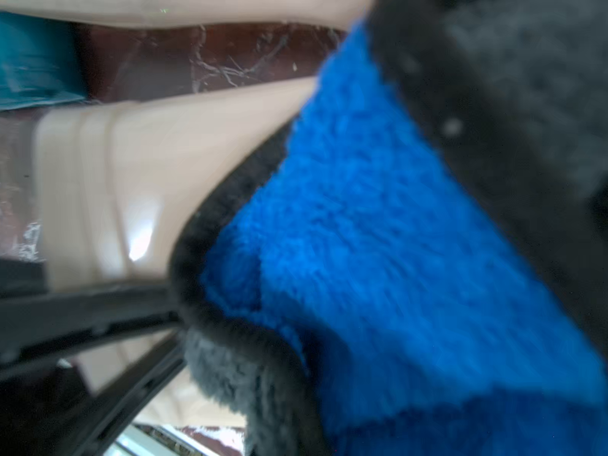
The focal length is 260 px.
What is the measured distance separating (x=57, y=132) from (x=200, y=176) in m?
0.042

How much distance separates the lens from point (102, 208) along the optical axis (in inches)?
2.81

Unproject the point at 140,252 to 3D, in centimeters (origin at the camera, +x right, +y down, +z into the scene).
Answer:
(-4.6, 0.7, 7.2)

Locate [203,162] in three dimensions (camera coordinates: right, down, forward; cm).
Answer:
(-2.6, -1.6, 6.7)

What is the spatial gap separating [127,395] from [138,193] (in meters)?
0.055

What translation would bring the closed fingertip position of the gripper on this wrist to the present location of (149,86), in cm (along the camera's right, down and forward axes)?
(-10.2, -13.5, 7.0)

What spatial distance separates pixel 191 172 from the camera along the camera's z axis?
0.069 metres

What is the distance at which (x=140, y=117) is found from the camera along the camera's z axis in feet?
0.229

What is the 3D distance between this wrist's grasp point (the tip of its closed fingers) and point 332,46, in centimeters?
13.5

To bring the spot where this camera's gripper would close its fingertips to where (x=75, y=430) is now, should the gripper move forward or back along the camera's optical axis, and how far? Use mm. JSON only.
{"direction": "back", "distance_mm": 23}

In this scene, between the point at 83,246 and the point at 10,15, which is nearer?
the point at 83,246

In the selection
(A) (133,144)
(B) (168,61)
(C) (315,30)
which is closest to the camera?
(A) (133,144)

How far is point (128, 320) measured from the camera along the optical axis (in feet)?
0.226

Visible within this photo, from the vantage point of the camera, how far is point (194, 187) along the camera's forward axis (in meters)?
0.069

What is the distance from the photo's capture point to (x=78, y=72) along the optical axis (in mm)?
179

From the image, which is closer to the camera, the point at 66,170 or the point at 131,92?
the point at 66,170

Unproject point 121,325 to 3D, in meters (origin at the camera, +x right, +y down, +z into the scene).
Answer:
(-0.049, 0.024, 0.069)

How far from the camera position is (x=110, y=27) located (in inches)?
6.65

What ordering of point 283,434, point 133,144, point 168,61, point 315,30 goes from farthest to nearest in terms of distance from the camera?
point 168,61, point 315,30, point 133,144, point 283,434

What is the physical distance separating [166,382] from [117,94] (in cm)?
18.4

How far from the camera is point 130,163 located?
0.070m

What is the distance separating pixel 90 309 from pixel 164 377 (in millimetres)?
32

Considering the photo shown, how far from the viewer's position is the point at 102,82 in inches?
7.07

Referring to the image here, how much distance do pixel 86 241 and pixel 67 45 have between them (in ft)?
0.599

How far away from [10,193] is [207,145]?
313 mm
